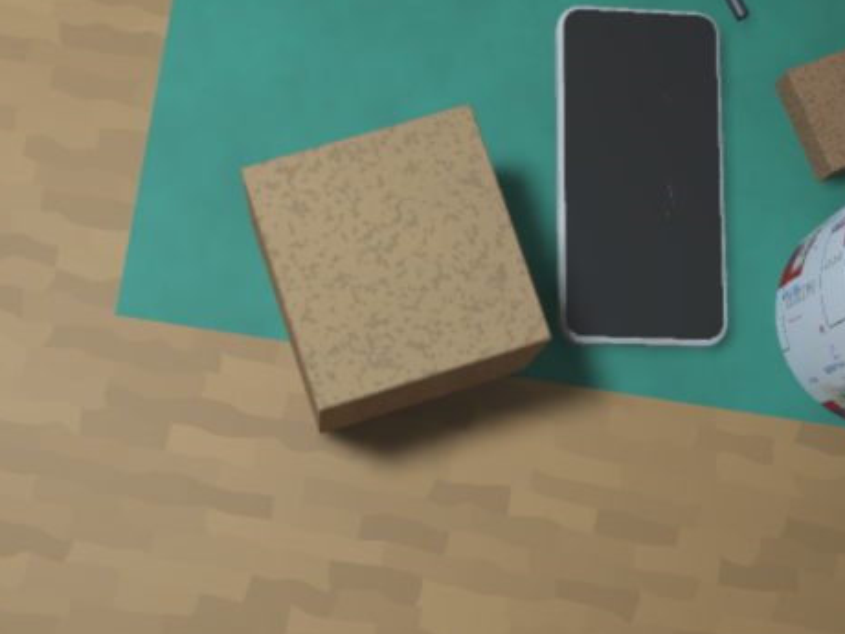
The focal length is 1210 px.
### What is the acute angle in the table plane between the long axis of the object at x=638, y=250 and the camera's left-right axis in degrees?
about 89°

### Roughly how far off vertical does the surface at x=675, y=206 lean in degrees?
about 90°

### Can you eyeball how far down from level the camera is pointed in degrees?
about 76°

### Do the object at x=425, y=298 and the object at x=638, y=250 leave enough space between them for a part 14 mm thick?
yes

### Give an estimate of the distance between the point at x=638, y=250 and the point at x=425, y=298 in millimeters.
about 119 mm

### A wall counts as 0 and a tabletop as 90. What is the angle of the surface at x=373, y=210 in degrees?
about 90°

